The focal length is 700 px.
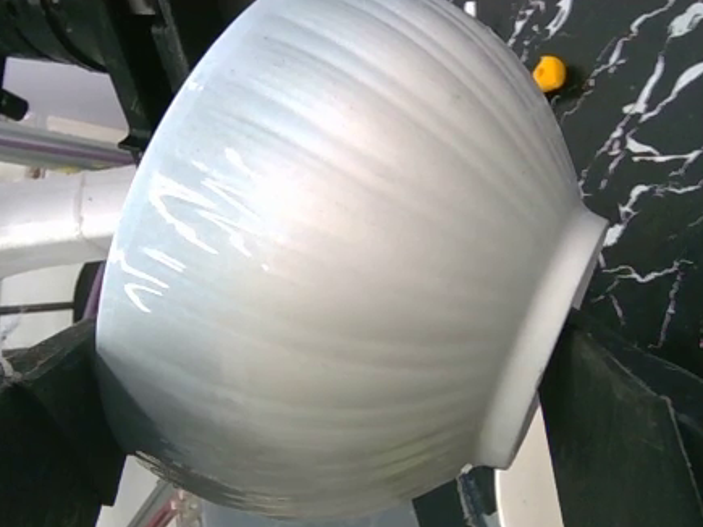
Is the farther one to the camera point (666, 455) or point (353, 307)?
point (353, 307)

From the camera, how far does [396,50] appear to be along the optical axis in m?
0.110

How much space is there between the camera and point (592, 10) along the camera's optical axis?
0.381 m

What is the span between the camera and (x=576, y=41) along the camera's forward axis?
0.388 meters

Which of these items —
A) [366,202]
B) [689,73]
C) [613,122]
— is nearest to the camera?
[366,202]

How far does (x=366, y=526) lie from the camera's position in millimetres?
517

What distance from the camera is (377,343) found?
108mm

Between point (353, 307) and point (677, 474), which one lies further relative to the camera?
point (353, 307)

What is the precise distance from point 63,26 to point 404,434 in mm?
172

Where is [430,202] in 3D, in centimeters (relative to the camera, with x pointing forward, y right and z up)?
(10.8, 1.2, 0.9)

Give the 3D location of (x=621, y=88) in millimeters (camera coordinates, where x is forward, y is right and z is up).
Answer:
(358, 142, 92)

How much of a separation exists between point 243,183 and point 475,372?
0.049m

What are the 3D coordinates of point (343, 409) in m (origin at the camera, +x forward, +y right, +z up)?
(0.111, -0.001, -0.023)

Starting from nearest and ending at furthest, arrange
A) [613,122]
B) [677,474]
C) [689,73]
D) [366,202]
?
1. [677,474]
2. [366,202]
3. [689,73]
4. [613,122]

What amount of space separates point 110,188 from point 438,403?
376mm

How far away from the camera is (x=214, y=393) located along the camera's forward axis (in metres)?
0.109

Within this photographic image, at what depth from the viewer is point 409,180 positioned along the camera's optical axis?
107 millimetres

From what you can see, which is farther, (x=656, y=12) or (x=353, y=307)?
(x=656, y=12)

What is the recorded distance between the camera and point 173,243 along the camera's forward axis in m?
0.105

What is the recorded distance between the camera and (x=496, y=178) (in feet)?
0.371

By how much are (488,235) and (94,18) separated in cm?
13.4

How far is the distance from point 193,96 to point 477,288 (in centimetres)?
5.4

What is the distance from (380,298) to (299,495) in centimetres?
3.9
